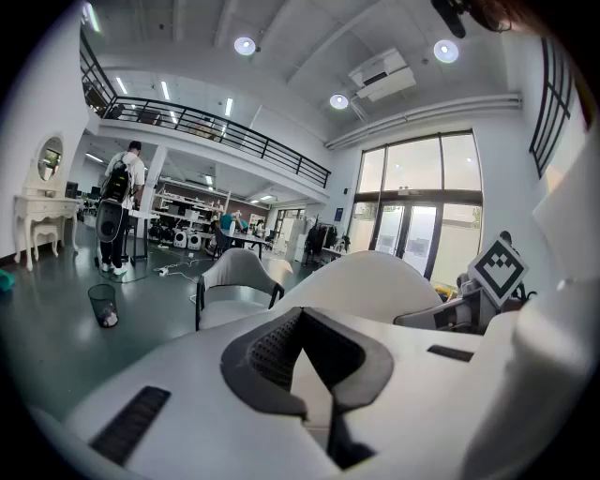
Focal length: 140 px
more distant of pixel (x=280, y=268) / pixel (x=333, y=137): pixel (x=333, y=137)
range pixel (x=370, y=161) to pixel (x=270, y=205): 4.90 m
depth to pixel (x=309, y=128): 4.44 m
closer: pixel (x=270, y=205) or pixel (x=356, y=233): pixel (x=356, y=233)
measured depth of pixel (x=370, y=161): 4.16 m
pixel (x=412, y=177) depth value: 2.98 m
